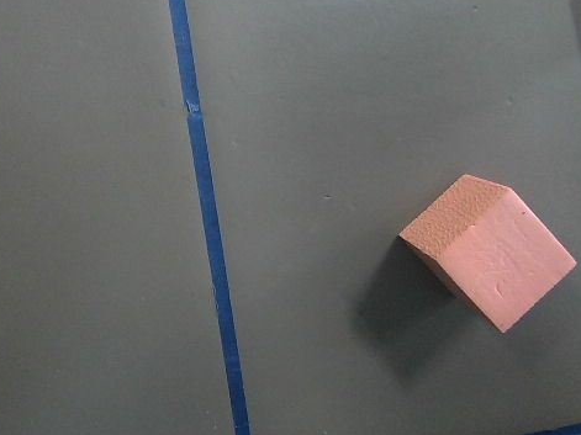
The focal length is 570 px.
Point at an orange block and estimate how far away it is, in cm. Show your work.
Position in the image: (480, 239)
Opposite edges: (441, 196), (537, 300)
Size in the image = √((537 - 441)² + (300 - 196)²) = 142 px
Actual size ≈ 8.0 cm
Distance = focal length · actual size / size in the image = 570 · 8.0 / 142 = 32.1 cm
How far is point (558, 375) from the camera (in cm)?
39.2
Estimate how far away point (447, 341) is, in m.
0.383
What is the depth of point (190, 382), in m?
0.370
